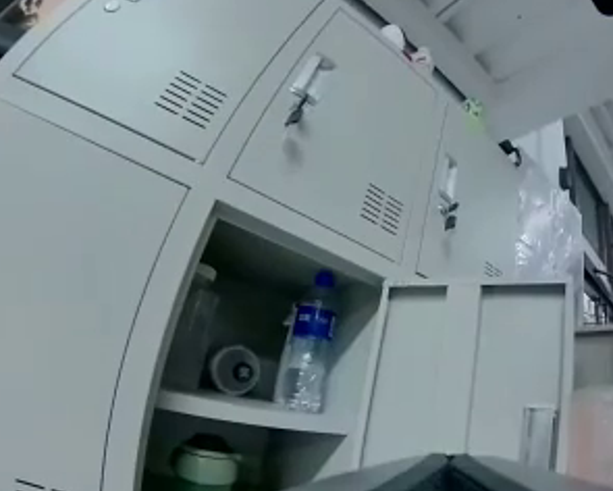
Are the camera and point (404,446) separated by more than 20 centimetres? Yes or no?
yes
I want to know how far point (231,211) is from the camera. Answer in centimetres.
38.5 centimetres
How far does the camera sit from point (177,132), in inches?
14.7 inches
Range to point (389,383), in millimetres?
370 millimetres
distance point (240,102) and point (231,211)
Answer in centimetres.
14.3 centimetres
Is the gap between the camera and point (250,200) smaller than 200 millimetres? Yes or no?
no
